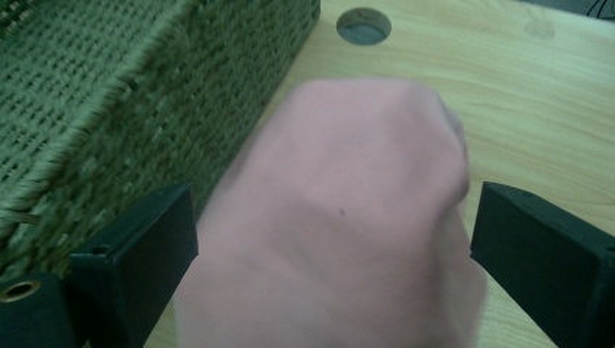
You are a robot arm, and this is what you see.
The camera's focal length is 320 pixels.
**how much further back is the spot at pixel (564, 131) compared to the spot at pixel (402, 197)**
113 millimetres

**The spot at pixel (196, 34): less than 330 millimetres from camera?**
Yes

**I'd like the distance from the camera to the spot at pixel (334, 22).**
287 millimetres

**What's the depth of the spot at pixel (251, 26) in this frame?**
180 millimetres

